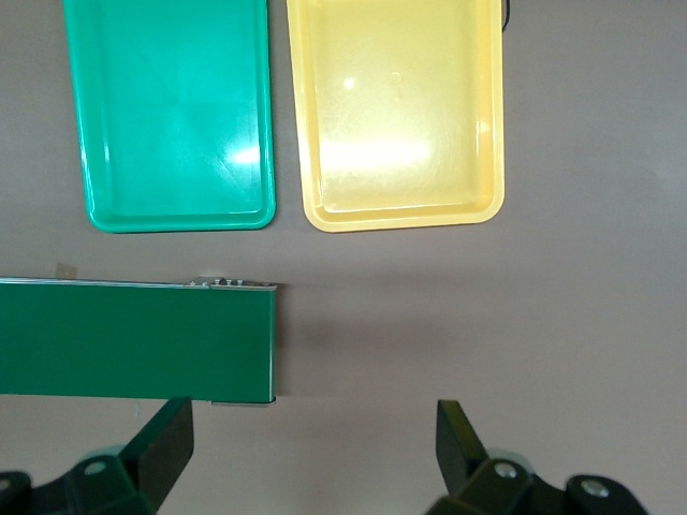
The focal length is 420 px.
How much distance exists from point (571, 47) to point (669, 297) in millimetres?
376

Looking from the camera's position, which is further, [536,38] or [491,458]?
[536,38]

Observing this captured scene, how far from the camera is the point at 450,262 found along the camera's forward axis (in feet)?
1.909

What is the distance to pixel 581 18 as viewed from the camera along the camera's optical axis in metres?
0.538

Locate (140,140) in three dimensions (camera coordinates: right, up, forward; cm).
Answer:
(-28.0, 16.2, 56.0)

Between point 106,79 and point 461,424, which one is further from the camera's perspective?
point 106,79

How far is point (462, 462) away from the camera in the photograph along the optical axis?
117 millimetres

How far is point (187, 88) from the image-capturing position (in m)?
0.551

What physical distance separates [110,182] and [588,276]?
0.681m

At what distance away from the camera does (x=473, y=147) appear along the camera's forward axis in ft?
1.840

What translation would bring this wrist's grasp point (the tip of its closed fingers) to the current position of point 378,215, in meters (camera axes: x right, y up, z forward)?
(0.054, 0.120, 0.401)

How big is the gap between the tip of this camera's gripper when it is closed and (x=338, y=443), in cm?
50.3

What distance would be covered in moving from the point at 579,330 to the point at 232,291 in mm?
489

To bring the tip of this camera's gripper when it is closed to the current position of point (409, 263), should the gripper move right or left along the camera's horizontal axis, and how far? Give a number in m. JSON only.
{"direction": "right", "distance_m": 0.099}

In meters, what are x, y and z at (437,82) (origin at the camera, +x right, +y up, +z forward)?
(0.121, 0.235, 0.549)

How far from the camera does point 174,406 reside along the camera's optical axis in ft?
0.457

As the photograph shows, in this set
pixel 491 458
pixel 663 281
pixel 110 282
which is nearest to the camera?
pixel 491 458

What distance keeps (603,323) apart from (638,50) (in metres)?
0.372

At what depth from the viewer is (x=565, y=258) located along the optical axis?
0.581 metres

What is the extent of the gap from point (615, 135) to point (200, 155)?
564mm

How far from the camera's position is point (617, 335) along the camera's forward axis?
0.596 meters

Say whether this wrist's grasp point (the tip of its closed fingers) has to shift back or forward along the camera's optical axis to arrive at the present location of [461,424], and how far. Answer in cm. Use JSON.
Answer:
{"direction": "back", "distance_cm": 3.6}

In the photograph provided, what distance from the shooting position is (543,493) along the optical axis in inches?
4.03

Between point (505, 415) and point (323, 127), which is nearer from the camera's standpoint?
point (323, 127)

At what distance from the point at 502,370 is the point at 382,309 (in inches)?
7.84

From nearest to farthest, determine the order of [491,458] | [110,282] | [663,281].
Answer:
[491,458] < [110,282] < [663,281]

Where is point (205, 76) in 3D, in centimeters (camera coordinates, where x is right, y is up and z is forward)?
(-18.7, 24.3, 54.9)
